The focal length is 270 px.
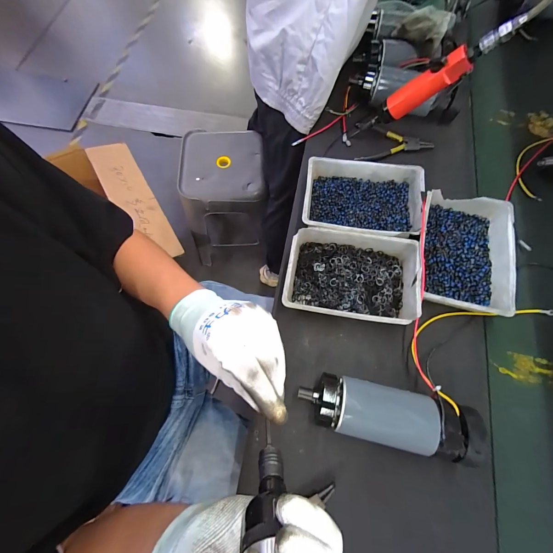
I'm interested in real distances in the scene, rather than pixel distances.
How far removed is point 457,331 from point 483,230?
0.198 metres

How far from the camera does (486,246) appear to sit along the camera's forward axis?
1.560ft

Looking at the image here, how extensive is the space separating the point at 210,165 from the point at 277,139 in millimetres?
319

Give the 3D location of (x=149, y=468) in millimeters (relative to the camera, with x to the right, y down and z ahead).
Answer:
(-230, 347, 485)

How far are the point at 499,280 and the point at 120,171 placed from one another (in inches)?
48.18

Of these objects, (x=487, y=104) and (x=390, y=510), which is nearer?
(x=390, y=510)

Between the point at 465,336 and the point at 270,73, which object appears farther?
the point at 270,73

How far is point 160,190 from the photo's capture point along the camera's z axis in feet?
4.878

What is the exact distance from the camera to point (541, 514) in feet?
1.245

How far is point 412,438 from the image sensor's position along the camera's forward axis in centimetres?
33.7

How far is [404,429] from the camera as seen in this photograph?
1.118ft

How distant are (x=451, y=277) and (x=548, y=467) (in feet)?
1.008

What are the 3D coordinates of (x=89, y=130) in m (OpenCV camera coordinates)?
(-1.104, -0.862, 1.586)

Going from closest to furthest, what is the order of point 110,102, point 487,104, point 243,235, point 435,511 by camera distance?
point 435,511 < point 487,104 < point 243,235 < point 110,102

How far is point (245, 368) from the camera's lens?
0.720 ft

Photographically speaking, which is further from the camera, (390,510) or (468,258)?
(468,258)

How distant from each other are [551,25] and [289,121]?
80.2cm

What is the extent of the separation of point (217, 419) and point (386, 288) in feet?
1.395

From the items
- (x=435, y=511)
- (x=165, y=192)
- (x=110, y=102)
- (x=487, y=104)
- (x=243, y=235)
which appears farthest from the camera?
(x=110, y=102)

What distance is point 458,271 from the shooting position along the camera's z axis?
464 mm

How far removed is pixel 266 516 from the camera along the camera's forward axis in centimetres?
15.8

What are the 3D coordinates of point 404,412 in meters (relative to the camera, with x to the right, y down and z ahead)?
(0.166, 0.176, 0.347)

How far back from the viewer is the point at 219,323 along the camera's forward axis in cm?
24.1
